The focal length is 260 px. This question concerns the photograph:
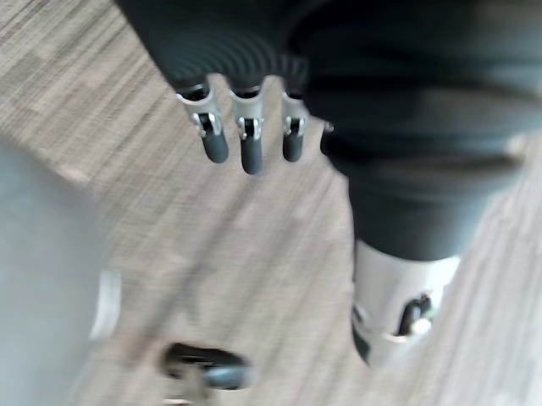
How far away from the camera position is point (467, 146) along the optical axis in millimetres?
70

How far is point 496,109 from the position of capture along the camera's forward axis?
0.064m

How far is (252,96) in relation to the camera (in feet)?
0.452

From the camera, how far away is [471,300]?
858 mm

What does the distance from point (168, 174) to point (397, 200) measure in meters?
0.534

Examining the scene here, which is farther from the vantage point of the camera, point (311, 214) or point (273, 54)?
point (311, 214)

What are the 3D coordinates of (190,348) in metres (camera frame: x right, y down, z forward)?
(-0.180, 0.289, 0.528)

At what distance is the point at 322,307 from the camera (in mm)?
646

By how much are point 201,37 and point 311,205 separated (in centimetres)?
60.0

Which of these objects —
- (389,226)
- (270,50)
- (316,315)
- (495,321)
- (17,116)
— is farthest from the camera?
(495,321)

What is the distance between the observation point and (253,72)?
74mm

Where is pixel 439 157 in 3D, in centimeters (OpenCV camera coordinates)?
(4.5, -1.4, 7.1)

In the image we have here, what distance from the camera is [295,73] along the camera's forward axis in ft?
0.223

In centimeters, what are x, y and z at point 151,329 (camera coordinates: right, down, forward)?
(-25.2, 23.8, 50.6)

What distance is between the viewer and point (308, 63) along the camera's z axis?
6.5 centimetres

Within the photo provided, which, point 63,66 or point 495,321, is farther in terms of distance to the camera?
point 495,321

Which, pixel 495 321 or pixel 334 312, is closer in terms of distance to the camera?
pixel 334 312

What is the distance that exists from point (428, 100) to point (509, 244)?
3.919ft

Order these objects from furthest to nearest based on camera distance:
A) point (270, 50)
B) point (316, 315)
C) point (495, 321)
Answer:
point (495, 321) → point (316, 315) → point (270, 50)

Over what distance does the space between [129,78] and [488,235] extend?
1.169m

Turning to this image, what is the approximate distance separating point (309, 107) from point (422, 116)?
29 millimetres

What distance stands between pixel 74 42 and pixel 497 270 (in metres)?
1.360

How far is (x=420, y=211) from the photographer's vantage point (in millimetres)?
81
